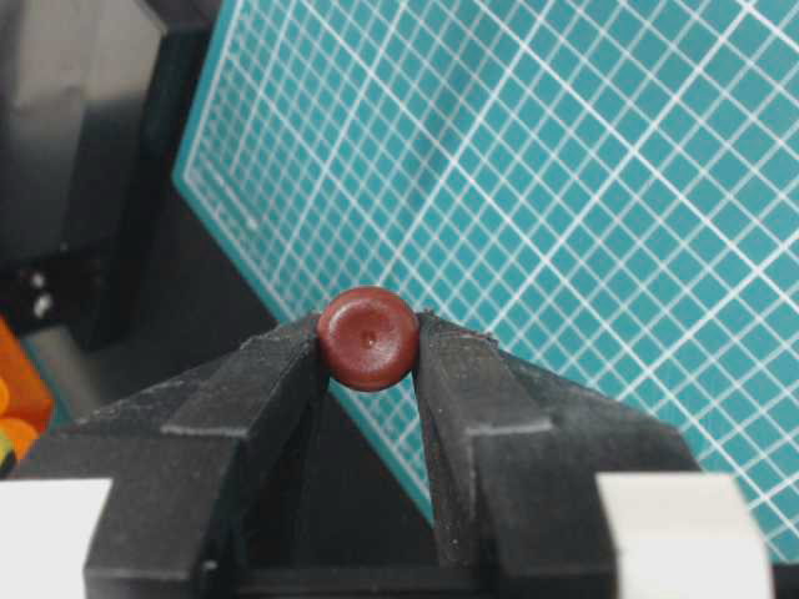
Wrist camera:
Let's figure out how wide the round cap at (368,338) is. 1.8 centimeters
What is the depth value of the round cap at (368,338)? 14.0 centimeters
